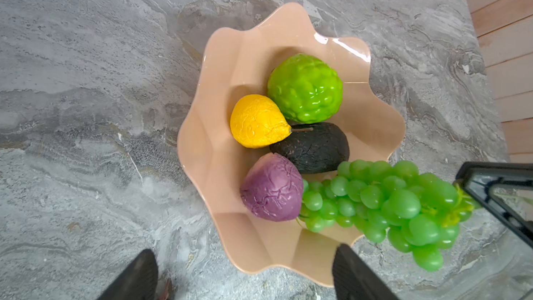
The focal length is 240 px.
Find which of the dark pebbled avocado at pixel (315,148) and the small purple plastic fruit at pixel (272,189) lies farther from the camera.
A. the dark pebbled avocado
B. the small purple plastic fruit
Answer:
A
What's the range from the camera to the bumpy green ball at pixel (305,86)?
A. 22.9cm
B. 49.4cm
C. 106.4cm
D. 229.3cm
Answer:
A
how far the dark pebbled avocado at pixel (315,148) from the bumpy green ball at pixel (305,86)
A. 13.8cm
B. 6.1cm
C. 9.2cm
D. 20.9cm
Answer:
B
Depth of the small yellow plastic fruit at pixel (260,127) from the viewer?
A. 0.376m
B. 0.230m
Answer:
B
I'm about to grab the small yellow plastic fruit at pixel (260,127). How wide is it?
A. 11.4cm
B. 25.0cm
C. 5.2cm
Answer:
C
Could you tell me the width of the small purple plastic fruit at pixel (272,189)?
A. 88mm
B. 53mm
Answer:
B
